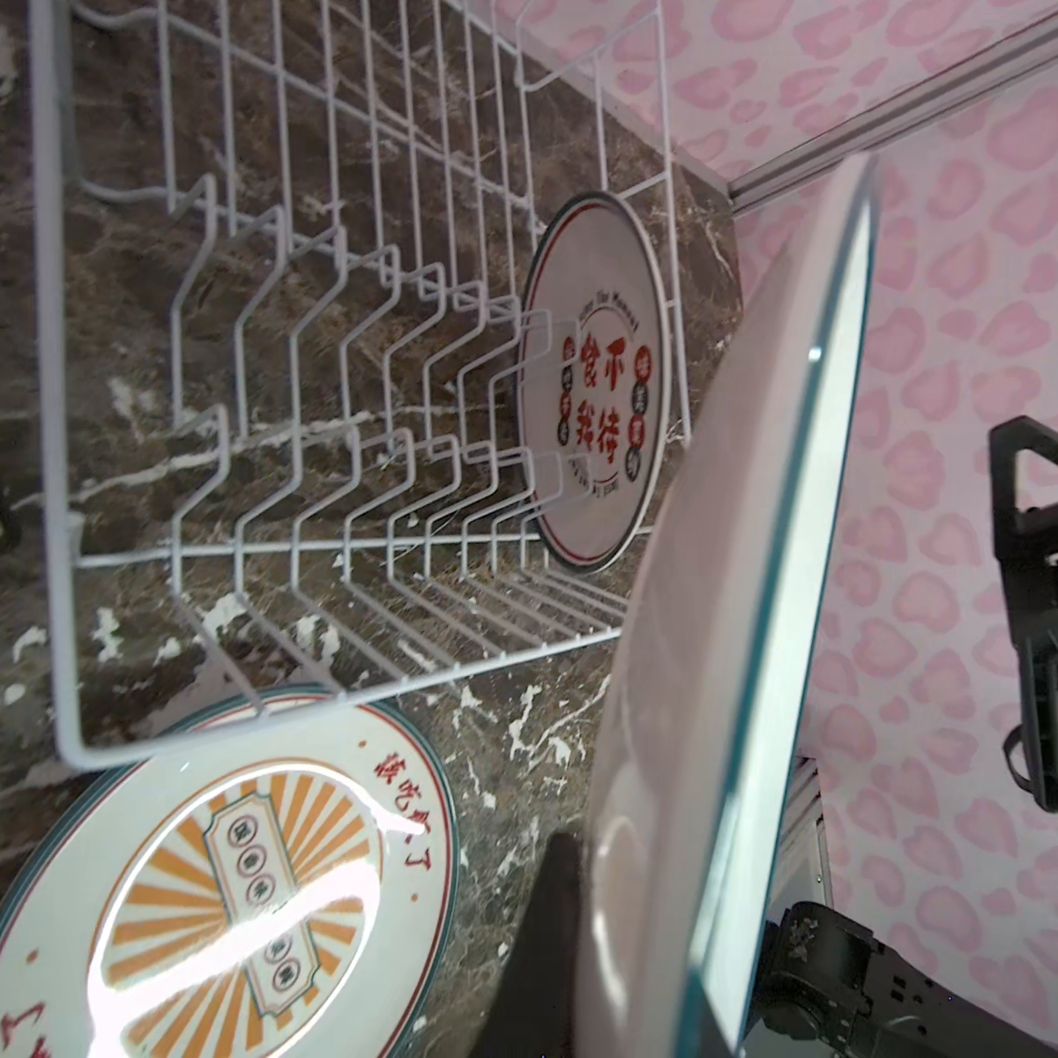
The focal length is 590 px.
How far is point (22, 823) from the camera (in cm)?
22.8
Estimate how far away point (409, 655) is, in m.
0.360
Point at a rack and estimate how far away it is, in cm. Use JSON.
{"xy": [349, 182], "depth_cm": 35.5}
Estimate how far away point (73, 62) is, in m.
0.259
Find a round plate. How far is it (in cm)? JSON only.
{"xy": [226, 912], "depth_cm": 26.5}
